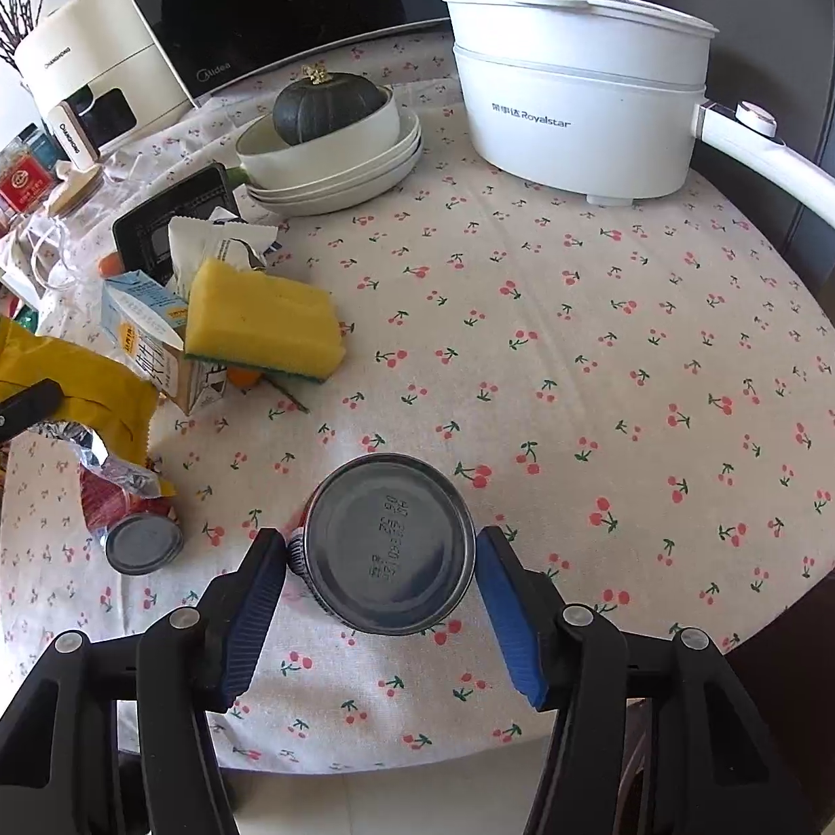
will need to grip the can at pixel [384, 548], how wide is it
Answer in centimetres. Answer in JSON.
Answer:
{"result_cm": 5.0}
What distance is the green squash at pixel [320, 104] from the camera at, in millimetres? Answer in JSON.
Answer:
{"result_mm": 262}
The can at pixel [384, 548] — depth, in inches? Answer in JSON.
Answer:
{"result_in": 4.3}
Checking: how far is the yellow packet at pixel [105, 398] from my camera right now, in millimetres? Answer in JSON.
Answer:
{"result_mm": 190}
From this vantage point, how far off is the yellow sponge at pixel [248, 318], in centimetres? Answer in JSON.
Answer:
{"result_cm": 20.8}
